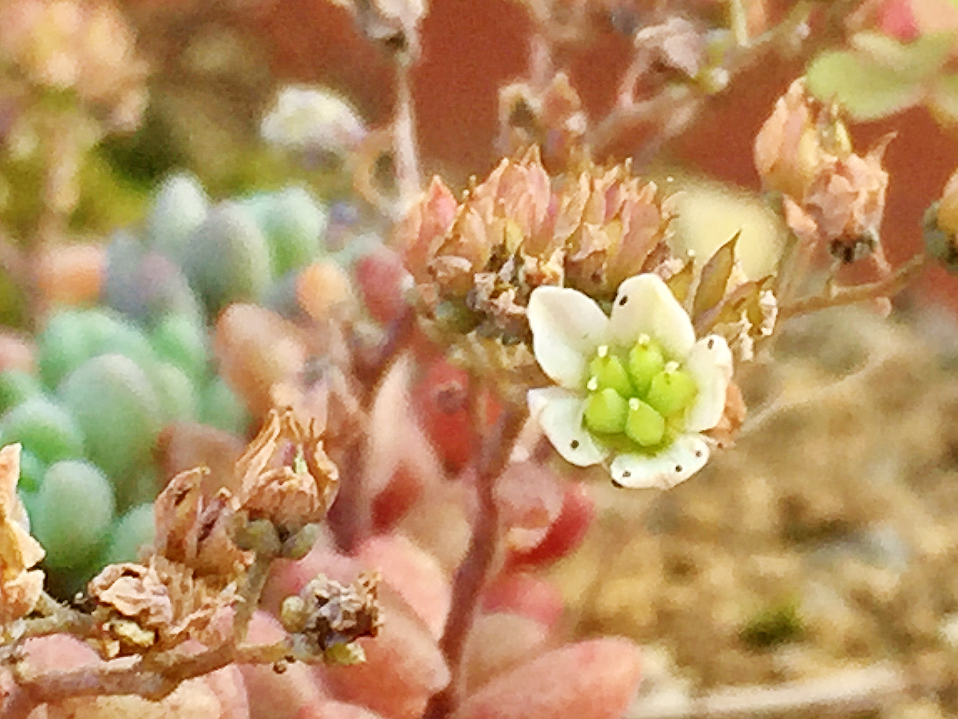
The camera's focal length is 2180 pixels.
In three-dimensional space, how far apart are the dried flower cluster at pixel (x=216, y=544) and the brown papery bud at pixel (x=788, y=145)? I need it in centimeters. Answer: Somewhere around 3.3 cm.
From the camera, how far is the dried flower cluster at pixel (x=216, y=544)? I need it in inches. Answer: The depth is 3.6 in.
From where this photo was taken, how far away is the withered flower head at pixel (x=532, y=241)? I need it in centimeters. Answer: I'd estimate 9.6 cm.
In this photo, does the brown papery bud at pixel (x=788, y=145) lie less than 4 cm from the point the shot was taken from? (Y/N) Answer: N
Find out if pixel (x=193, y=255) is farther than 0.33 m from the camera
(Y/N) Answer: N
